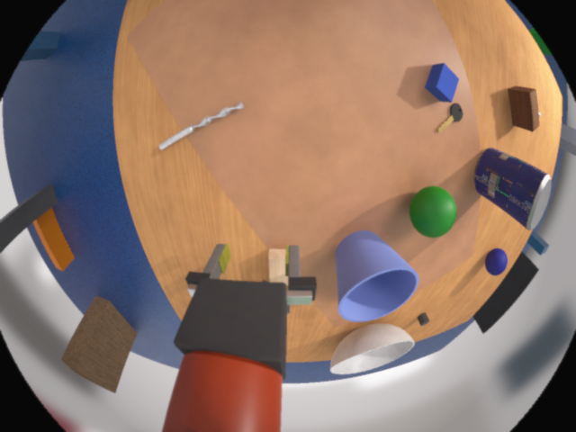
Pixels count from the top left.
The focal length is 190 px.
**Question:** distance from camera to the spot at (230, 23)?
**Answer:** The spot at (230, 23) sits about 10.3 centimeters away.

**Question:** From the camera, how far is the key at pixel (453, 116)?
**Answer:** The camera is 13.8 centimeters from the key at pixel (453, 116).

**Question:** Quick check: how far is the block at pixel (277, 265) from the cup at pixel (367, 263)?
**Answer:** Estimated: 9.9 centimeters.

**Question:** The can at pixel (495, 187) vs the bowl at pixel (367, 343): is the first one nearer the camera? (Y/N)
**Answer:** Y

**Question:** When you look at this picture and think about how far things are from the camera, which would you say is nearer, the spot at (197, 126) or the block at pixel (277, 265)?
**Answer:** The nearer one is the spot at (197, 126).

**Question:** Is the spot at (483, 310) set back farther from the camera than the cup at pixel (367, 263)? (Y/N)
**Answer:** Y

